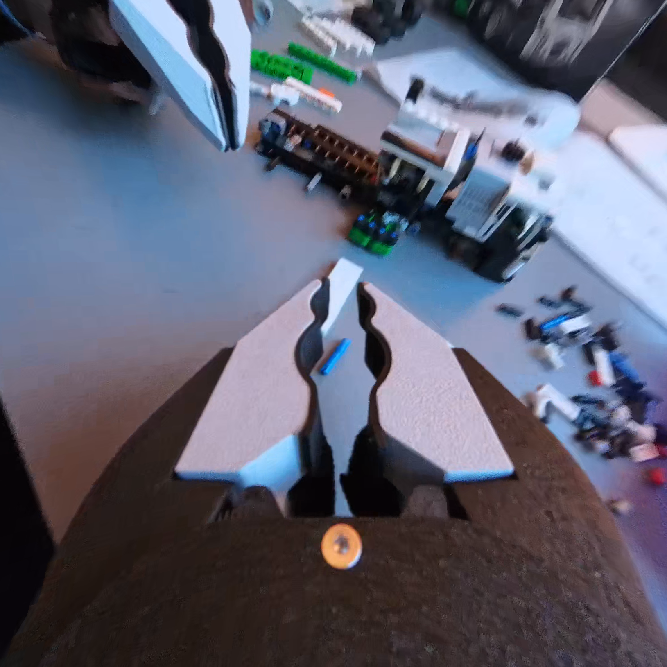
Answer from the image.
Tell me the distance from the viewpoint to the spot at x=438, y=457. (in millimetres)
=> around 66mm
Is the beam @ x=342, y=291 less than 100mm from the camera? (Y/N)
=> N
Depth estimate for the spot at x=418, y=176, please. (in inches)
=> around 7.7in
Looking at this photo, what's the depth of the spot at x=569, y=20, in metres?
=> around 0.356m
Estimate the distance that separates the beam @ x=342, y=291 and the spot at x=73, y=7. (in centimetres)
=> around 18.8cm
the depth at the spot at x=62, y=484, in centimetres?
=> around 13.9cm
